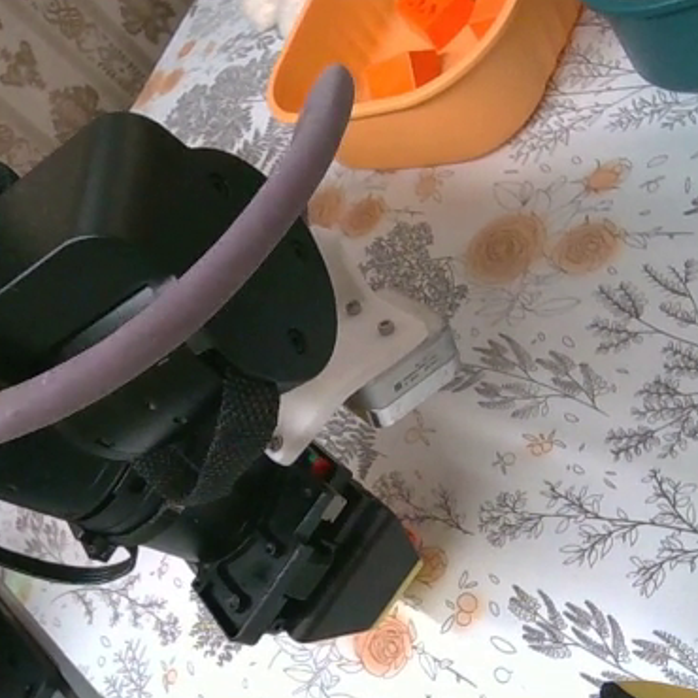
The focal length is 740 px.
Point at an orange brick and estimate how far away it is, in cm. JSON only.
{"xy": [400, 72], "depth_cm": 42.5}
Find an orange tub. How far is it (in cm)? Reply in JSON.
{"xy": [485, 95], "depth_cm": 35.4}
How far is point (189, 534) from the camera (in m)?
0.241
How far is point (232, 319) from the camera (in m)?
0.148
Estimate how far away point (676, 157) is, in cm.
32.2
